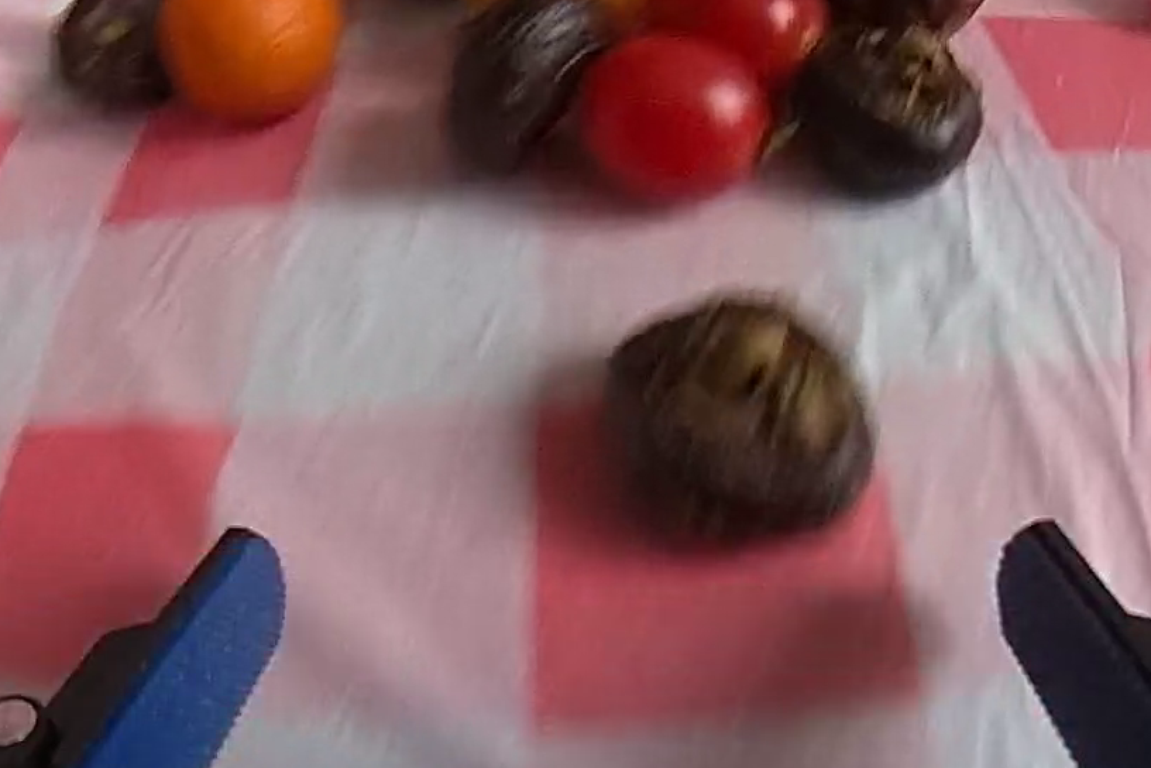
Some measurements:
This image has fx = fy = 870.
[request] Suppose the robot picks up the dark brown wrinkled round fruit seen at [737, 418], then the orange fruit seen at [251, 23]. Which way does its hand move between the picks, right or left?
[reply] Left.
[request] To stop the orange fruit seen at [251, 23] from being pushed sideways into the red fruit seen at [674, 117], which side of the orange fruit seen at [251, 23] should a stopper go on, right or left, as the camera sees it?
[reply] Right.
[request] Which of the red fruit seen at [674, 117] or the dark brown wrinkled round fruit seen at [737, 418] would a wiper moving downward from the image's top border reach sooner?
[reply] The red fruit.
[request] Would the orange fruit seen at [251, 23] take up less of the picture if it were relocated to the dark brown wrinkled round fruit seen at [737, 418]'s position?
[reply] No.
